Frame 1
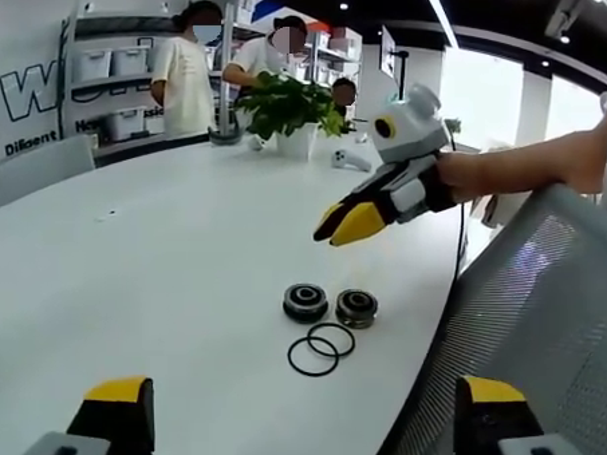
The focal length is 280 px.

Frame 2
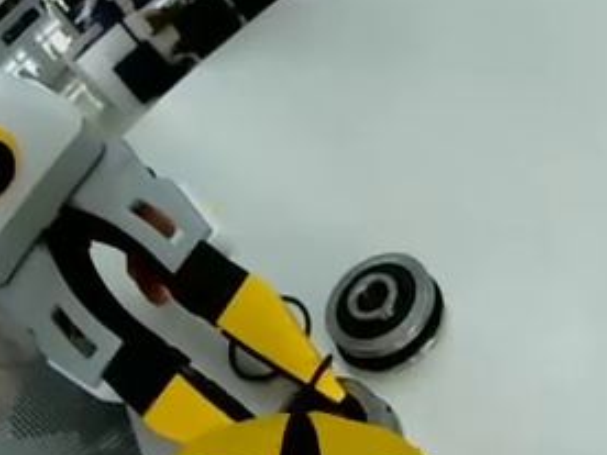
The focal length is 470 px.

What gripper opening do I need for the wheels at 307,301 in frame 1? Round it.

Approx. 4 cm

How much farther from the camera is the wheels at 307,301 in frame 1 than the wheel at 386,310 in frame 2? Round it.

12 cm

